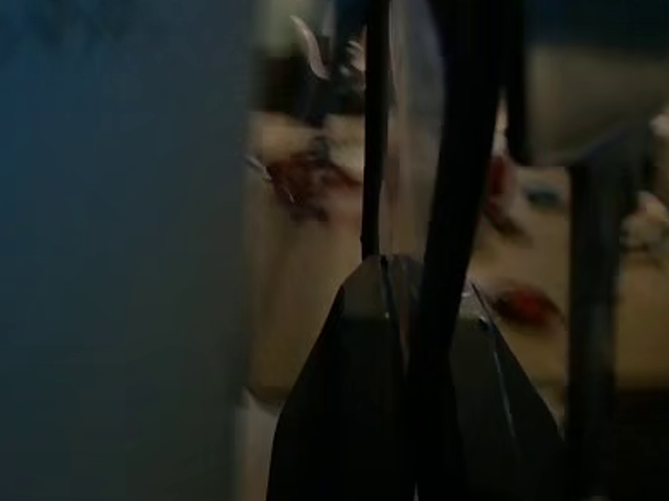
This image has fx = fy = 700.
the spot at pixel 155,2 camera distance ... 33.9 centimetres
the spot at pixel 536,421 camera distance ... 7.2 centimetres
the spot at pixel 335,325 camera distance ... 8.3 centimetres
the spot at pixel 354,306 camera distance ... 8.5 centimetres
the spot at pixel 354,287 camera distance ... 9.0 centimetres
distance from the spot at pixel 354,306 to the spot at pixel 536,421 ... 2.5 centimetres
